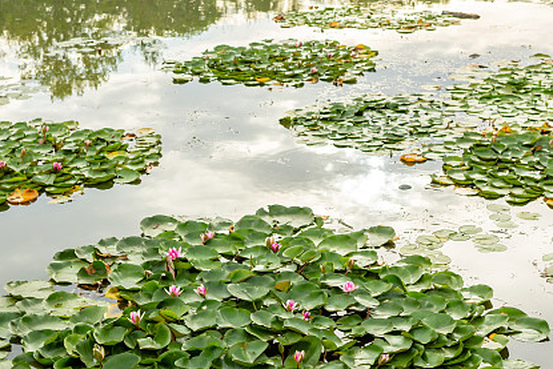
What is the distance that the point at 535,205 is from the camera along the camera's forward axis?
4857 mm

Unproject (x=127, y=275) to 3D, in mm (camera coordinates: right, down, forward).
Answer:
(-767, 462, 4025)

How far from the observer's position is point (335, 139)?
5934mm

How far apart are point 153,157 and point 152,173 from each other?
298 mm

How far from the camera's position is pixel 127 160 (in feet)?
18.6

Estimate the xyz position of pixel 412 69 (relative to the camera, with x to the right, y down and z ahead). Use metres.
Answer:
(1.33, -1.13, 7.61)

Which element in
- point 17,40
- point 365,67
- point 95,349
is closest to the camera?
point 95,349

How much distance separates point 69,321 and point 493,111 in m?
3.93

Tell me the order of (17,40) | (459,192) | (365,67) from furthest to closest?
1. (17,40)
2. (365,67)
3. (459,192)

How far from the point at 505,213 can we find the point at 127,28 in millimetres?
6435

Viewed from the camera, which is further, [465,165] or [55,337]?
[465,165]

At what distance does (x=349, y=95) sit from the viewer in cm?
693

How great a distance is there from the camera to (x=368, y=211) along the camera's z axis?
4804 mm

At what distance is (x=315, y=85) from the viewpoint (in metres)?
7.30

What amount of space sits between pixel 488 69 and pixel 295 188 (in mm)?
3210

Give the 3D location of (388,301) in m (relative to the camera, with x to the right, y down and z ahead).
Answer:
(0.53, 0.55, 3.73)

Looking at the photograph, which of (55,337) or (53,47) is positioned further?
(53,47)

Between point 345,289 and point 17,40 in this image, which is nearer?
point 345,289

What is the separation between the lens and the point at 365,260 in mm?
4082

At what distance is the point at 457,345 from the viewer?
3.45 m

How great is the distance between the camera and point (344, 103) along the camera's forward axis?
6684 millimetres

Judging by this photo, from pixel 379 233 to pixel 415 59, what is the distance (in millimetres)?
3965

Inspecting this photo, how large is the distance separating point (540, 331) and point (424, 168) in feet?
6.47
